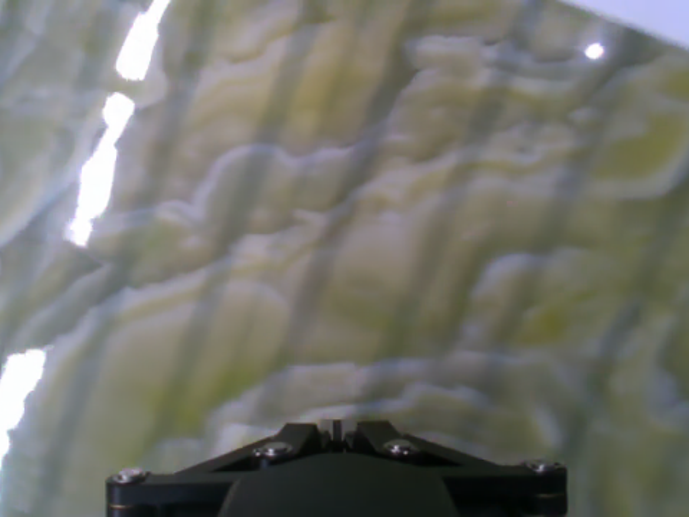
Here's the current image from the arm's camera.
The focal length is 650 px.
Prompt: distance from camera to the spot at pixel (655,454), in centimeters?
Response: 26.0 centimeters

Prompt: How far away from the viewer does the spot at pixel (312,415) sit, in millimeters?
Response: 276 millimeters

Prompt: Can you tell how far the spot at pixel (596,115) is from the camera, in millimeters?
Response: 250 millimeters

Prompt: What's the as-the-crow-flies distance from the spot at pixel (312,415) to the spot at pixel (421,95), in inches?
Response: 5.5 inches

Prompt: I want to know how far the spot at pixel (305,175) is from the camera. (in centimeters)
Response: 26.7 centimeters

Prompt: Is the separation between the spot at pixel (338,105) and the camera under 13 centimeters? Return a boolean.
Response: False

